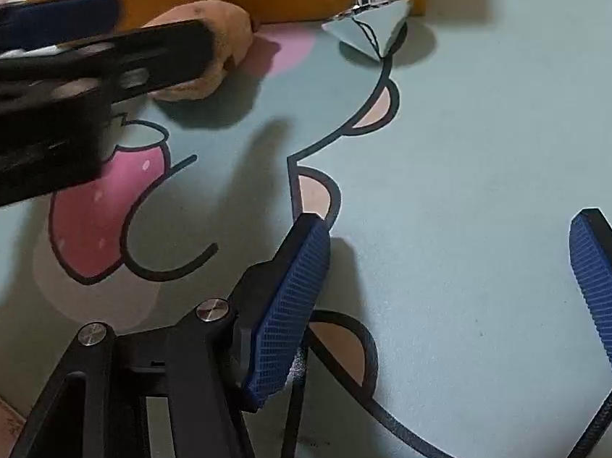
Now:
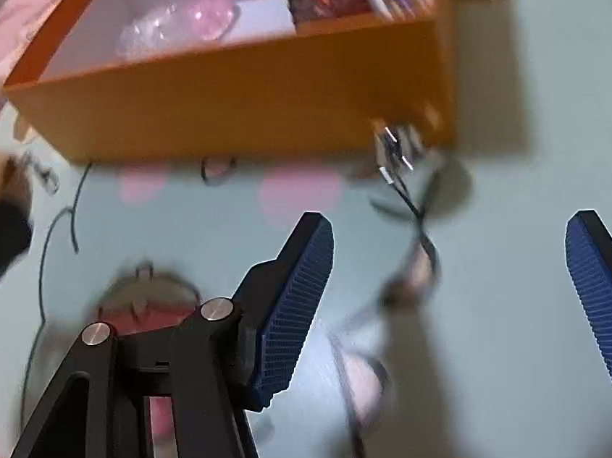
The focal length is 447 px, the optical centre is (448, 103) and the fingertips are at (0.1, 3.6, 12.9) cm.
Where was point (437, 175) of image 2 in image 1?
[404, 28]
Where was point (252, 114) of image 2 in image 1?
out of view
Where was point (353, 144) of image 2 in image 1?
[330, 3]
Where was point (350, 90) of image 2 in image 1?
out of view
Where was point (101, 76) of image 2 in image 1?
out of view
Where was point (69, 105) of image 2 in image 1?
out of view
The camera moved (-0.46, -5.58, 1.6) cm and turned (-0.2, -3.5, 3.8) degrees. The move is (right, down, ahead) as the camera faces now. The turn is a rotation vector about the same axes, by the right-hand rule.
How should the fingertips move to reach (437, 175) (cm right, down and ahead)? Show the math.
In image 1: (404, 28)
Lens distortion: small
Without the rotation = (404, 28) rotated by (0.2, 3.5, -3.8) degrees = (427, 29)
Parallax in y = 29 - 175 = -146 px
Pixels from centre = 29 - 103 = -74 px
Depth = (focal length * move down - pixels from centre * move ahead) / parallax = (447 * (-5.58) - (-74) * 1.6) / (-146) = (-2494.26 - (-118.4)) / (-146) = -2375.86 / (-146) = 16.3 cm
Right of the camera = (x - centre x) * depth / focal length = (437 - 448) * 16.3 / 447 = -0.4 cm
Down from the camera = (y - centre y) * depth / focal length = (175 - 103) * 16.3 / 447 = 2.6 cm
Offset = (right, down, depth) - fingertips = (-0.4, 2.6, 16.3) - (0.1, 3.6, 12.9) = (-0.5, -1.0, 3.4) cm
Between the fingers? no
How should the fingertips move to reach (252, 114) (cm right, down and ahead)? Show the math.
In image 1: out of view, so can't triangulate
Depth by eye: about 15.6 cm
Right of the camera: about -7.4 cm
Down from the camera: about 0.4 cm
Offset = (right, down, depth) - fingertips = (-7.4, 0.4, 15.6) - (0.1, 3.6, 12.9) = (-7.5, -3.2, 2.7) cm
Between the fingers? no
